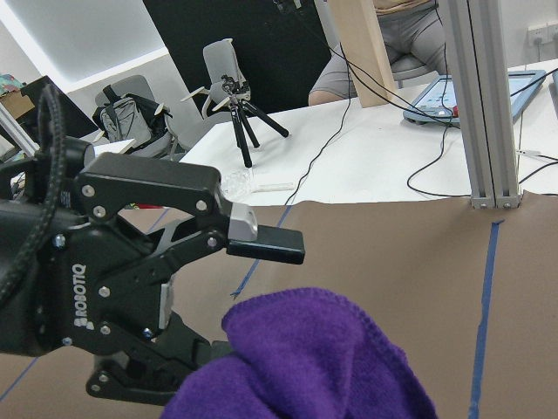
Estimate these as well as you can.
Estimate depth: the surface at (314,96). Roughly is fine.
60in
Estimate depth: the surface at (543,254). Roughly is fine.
21in
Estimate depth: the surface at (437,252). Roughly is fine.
24in
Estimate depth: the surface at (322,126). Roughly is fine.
53in
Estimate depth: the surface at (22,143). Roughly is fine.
46in
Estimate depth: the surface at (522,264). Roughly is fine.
21in
